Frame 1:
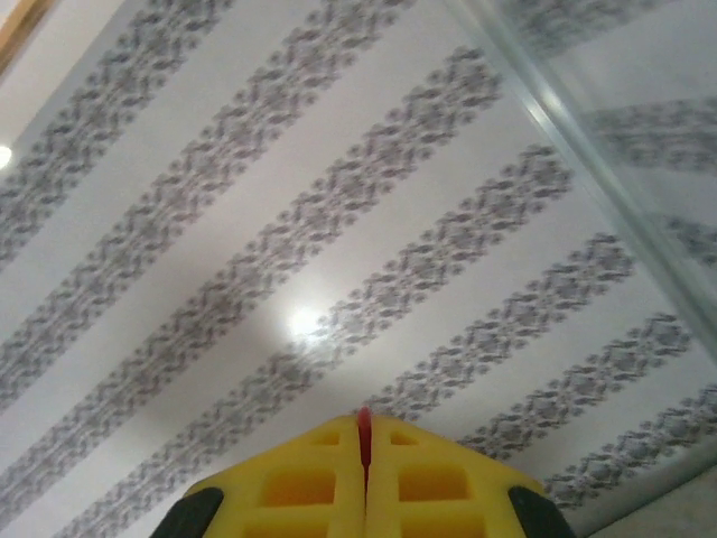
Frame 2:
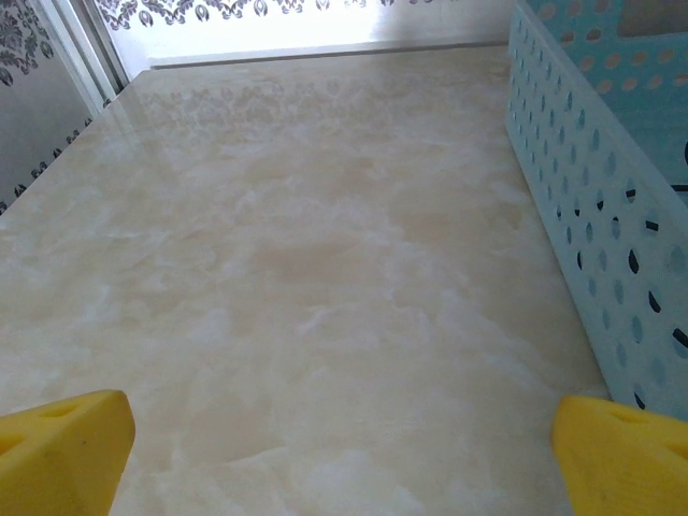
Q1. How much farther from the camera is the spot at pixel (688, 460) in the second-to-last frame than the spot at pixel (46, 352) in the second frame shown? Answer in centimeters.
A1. 40.7 centimetres.

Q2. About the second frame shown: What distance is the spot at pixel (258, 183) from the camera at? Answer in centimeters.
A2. Around 27.5 centimetres.

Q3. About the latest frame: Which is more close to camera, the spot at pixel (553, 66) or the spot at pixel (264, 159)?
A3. The spot at pixel (553, 66).

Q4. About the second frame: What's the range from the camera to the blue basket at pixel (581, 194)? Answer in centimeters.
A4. Around 15.9 centimetres.

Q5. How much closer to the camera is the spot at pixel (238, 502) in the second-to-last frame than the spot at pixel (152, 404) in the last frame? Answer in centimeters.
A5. 11.4 centimetres.

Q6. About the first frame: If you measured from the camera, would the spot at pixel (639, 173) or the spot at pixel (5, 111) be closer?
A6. The spot at pixel (639, 173).

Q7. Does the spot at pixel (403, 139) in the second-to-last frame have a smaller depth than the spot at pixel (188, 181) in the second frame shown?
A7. No.

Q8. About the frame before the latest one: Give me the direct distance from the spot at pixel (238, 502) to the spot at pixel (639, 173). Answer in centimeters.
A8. Around 50.1 centimetres.

